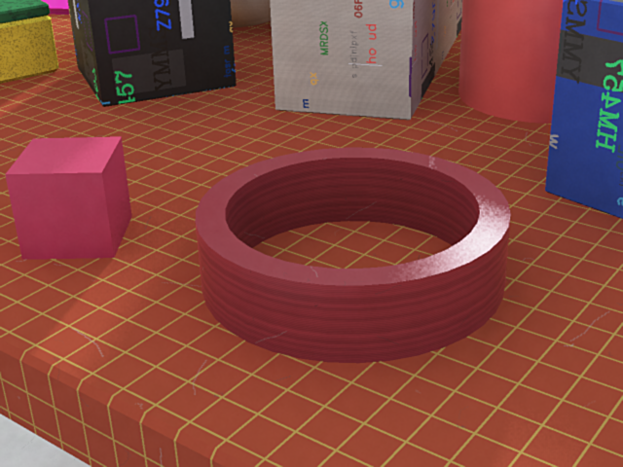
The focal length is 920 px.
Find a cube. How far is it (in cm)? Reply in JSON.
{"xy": [70, 197], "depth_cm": 29.3}
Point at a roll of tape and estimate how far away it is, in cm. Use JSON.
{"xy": [353, 298], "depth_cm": 23.7}
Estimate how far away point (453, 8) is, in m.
0.496
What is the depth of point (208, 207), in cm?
27.8
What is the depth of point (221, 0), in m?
0.435
